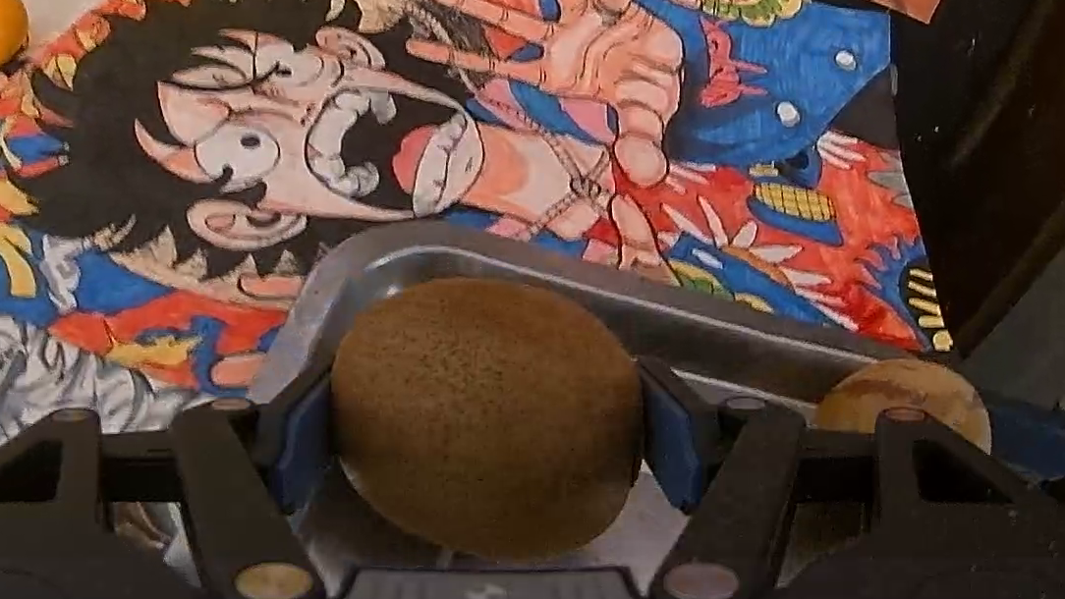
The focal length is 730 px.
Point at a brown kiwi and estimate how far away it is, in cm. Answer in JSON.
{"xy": [483, 402], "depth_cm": 11.7}
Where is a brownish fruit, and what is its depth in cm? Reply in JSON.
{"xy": [899, 383], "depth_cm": 15.9}
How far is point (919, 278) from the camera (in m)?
0.253
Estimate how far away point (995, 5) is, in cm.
76.1
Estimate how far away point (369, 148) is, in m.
0.250
